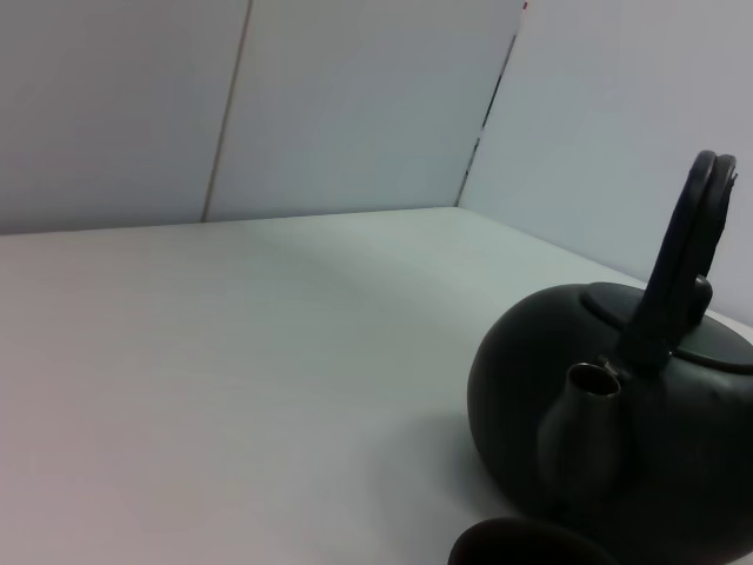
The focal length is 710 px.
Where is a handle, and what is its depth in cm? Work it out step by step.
Pixel: (675, 300)
Opposite edges: (645, 365), (733, 157)
Apparent size = sqrt((733 - 645)^2 + (365 - 157)^2) = 226 px
True size ≈ 8.0 cm
Depth = focal length * true size / apparent size = 710 * 8.0 / 226 = 25.1 cm
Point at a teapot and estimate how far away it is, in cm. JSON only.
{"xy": [610, 393], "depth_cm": 21.0}
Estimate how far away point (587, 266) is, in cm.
75.5
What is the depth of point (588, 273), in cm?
72.8
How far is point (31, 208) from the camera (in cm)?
42.3
